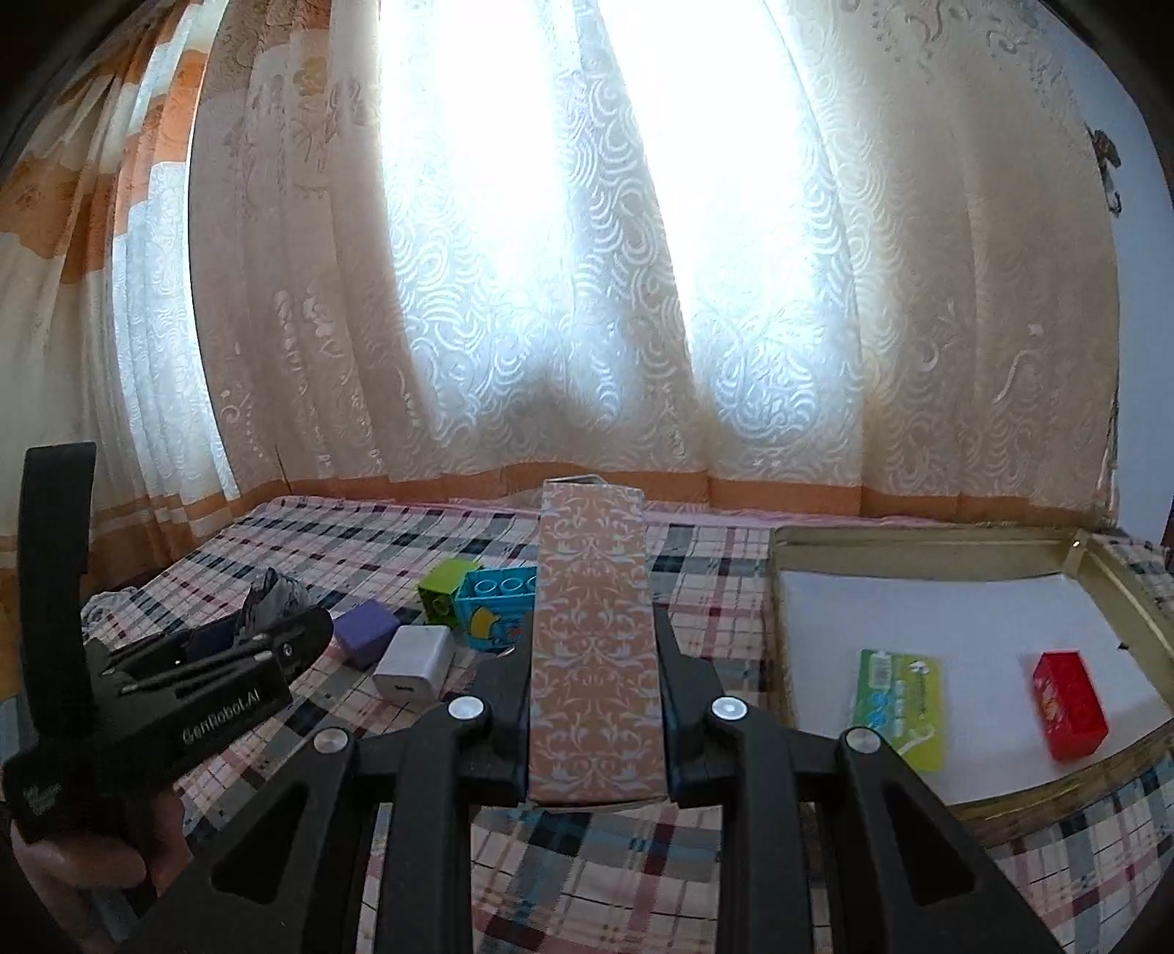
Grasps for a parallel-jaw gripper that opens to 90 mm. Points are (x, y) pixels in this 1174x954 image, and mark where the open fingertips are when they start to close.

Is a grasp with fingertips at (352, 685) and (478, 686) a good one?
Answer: Yes

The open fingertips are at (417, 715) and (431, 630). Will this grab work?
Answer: Yes

